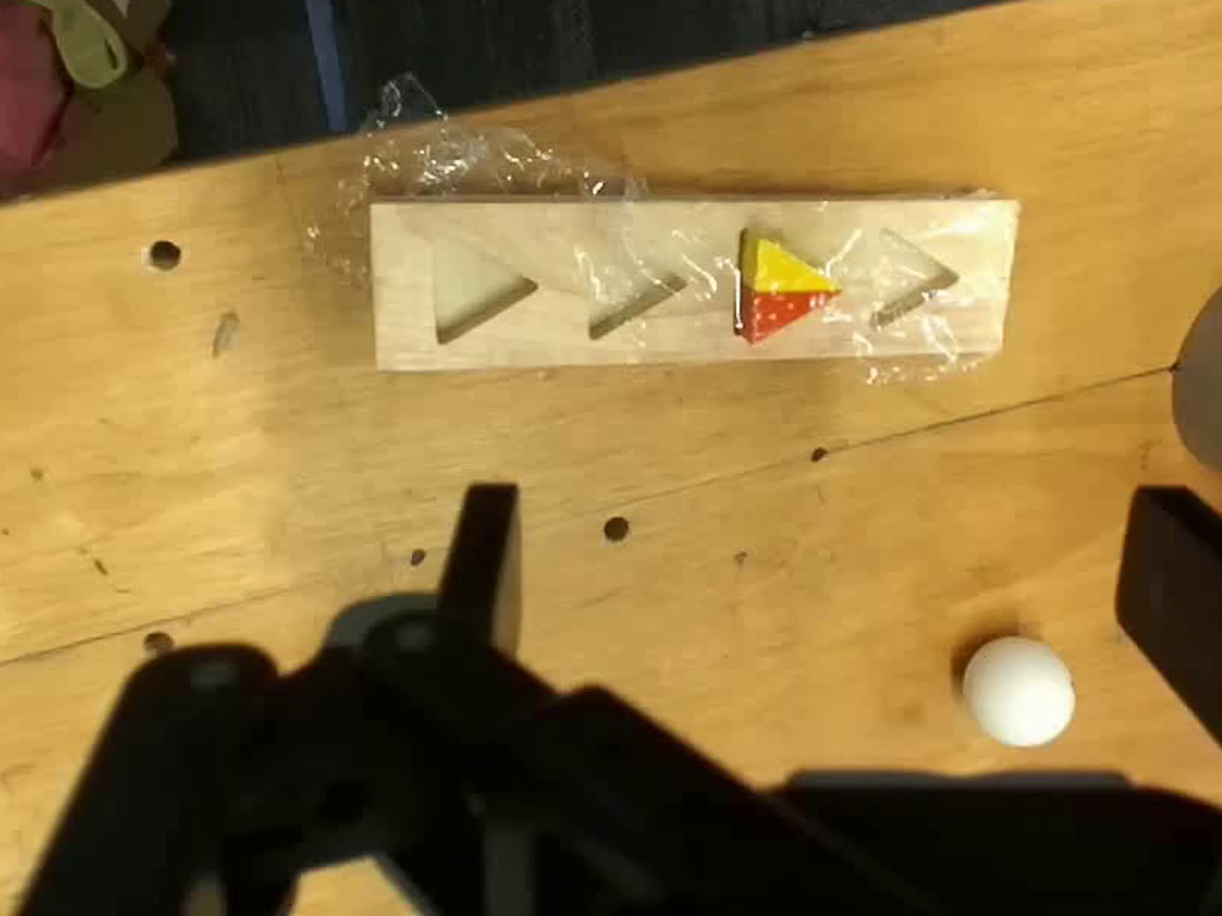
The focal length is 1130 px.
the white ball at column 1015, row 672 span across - 4 cm
